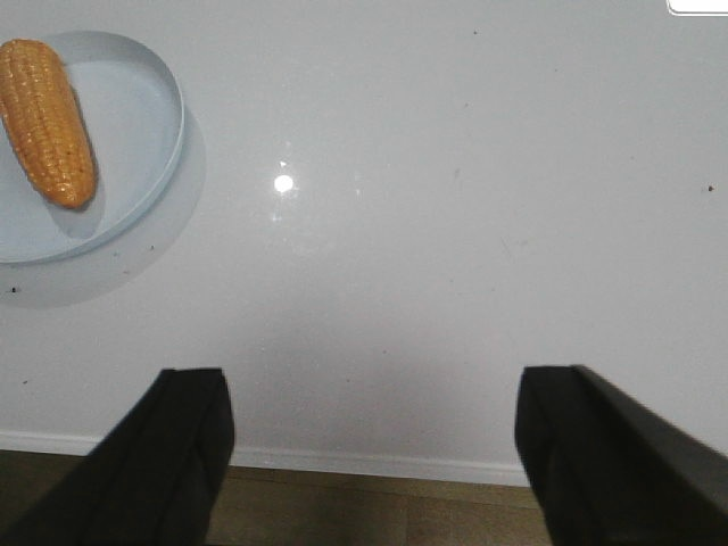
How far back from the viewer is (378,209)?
35.8cm

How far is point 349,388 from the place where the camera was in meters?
0.31

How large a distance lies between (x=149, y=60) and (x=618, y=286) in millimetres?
354

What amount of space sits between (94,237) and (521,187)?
26.8cm

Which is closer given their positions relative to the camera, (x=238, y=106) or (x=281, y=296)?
(x=281, y=296)

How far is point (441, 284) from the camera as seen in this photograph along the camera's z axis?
334 mm

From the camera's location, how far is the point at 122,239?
1.196 feet

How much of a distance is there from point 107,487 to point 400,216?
0.951 feet

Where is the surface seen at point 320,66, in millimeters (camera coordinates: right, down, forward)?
(-29, -141, 409)

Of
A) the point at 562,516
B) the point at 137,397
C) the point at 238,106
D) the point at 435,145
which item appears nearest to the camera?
the point at 562,516

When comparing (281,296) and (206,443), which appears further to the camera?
(281,296)

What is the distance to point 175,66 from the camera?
42.2 cm

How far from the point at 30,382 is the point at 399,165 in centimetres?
25.9

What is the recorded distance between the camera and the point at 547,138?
1.210ft

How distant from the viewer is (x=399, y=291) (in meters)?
0.33

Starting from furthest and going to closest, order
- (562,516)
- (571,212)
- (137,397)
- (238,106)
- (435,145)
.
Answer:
(238,106) > (435,145) > (571,212) > (137,397) > (562,516)

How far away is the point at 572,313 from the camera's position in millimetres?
320

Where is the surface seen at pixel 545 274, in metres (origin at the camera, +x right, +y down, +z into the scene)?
(0.109, 0.009, 0.331)

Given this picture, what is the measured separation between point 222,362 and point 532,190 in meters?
0.22

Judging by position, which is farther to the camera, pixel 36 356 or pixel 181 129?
pixel 181 129

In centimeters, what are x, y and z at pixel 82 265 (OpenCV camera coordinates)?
(-17.7, 0.4, 35.9)

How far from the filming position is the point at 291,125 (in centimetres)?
39.0

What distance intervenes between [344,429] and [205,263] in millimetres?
135
